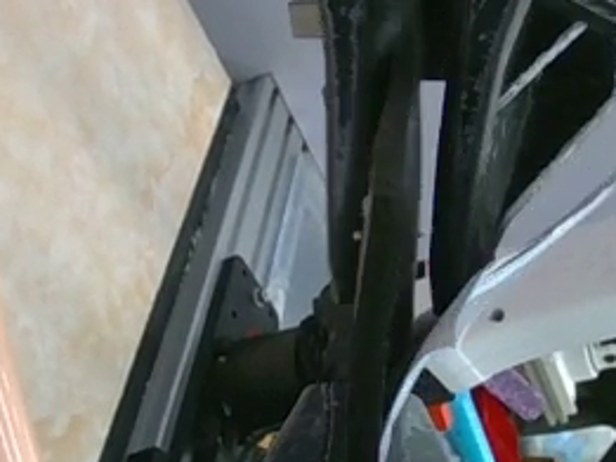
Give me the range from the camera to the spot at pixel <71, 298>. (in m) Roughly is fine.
0.53
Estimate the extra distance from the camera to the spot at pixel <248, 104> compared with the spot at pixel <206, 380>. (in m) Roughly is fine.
0.22
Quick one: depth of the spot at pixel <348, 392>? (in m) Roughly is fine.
0.11
